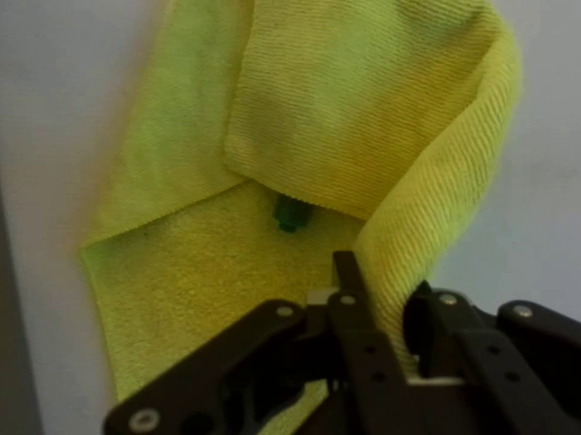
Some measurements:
Prompt: distance from camera to the spot at column 406, row 185, in inches?
Response: 6.2in

Prompt: What's the camera's distance to the spot at column 94, row 316, in inches?
Response: 12.0in

Prompt: How far back from the lens is the spot at column 28, row 32, in inches?
Response: 11.7in

Prompt: How far does the spot at column 201, row 22 lie from the point of view of this shot, in inches?
Response: 9.6in

